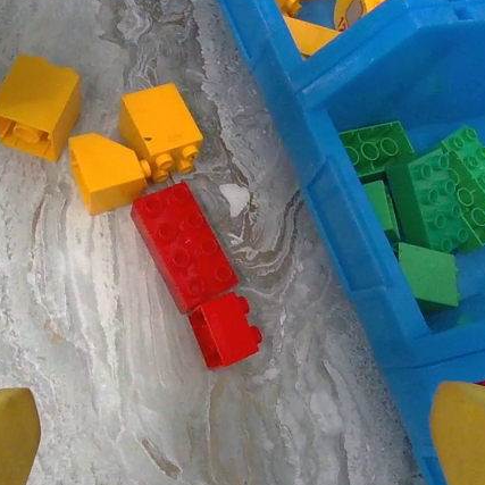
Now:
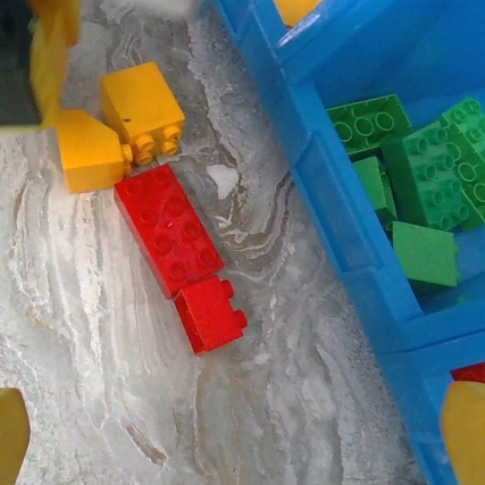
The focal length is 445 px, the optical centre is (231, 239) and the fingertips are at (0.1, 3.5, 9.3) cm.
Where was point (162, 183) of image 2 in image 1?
[181, 200]
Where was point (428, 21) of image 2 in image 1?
[436, 56]
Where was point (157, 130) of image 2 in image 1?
[176, 149]
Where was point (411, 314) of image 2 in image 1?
[420, 332]
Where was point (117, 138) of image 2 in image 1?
[134, 155]
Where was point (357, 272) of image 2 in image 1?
[366, 290]
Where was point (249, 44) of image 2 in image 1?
[263, 70]
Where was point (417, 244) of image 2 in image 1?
[422, 265]
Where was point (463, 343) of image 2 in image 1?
[468, 361]
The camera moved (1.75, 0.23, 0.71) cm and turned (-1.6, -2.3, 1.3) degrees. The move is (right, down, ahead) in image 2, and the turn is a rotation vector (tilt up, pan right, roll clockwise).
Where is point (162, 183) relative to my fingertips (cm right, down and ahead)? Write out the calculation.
Match in image 1: (181, 200)
Lens distortion: small
Without the rotation = (181, 200) rotated by (1.6, 2.3, -1.3) degrees = (198, 189)
Parallax in x = 198 - 162 = 36 px
Pixels from centre = 198 - 231 = -33 px
Depth = (focal length * move right - pixels from centre * move ahead) / parallax = (445 * 1.75 - (-33) * 0.71) / 36 = (778.75 - (-23.43)) / 36 = 802.18 / 36 = 22.3 cm
Right of the camera = (x - centre x) * depth / focal length = (162 - 231) * 22.3 / 445 = -3.5 cm
Down from the camera = (y - centre y) * depth / focal length = (183 - 239) * 22.3 / 445 = -2.8 cm
From the fingertips = (right, down, depth) - fingertips = (-3.5, -2.8, 22.3) - (0.1, 3.5, 9.3) = (-3.6, -6.3, 13.0) cm
Would closing now pinch that exact spot? no
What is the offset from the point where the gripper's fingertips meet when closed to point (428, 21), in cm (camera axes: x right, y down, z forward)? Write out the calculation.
Match in image 1: (436, 56)
Lens distortion: small
Without the rotation = (436, 56) rotated by (1.6, 2.3, -1.3) degrees = (456, 33)
Parallax in x = 456 - 428 = 28 px
Pixels from centre = 456 - 231 = 225 px
Depth = (focal length * move right - pixels from centre * move ahead) / parallax = (445 * 1.75 - 225 * 0.71) / 28 = (778.75 - 159.75) / 28 = 619 / 28 = 22.1 cm
Right of the camera: about 9.9 cm
Down from the camera: about -11.0 cm
From the fingertips = (right, down, depth) - fingertips = (9.9, -11.0, 22.1) - (0.1, 3.5, 9.3) = (9.8, -14.5, 12.8) cm
Would closing now pinch that exact spot? no
